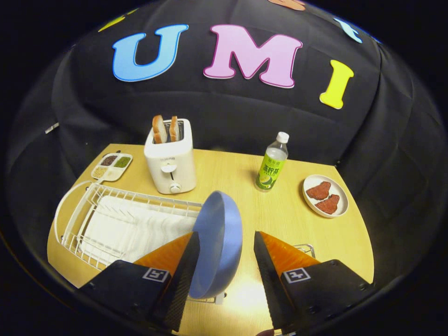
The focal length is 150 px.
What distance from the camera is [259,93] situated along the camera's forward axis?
1.642 feet

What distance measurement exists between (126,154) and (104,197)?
0.760 feet

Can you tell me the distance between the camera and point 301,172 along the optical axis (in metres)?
0.552

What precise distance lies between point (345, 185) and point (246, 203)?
48.1cm

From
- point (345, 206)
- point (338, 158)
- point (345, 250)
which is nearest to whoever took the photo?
point (345, 250)

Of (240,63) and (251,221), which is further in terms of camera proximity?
(240,63)

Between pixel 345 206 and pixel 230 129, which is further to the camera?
pixel 230 129

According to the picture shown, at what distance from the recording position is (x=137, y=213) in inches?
13.32

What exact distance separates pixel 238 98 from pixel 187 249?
1.853ft

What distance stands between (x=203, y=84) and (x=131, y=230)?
56.8cm

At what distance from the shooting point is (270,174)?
1.317 ft

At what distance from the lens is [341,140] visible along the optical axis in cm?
65.8

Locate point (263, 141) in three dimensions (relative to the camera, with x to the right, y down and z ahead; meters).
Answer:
(0.176, -0.137, 0.662)

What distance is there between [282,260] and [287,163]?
567 mm

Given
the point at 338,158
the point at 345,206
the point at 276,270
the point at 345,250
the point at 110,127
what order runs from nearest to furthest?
1. the point at 276,270
2. the point at 345,250
3. the point at 345,206
4. the point at 110,127
5. the point at 338,158

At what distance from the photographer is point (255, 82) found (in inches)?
18.45

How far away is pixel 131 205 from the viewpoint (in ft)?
1.158

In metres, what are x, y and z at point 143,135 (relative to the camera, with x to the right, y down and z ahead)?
(-0.366, -0.169, 0.615)

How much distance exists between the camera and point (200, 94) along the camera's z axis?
50.0 cm

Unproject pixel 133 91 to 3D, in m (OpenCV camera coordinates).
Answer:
(-0.363, -0.352, 0.456)

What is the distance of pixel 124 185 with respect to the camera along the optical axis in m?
0.418

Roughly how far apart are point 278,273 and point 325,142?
2.692 feet

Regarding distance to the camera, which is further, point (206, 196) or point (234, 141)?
point (234, 141)
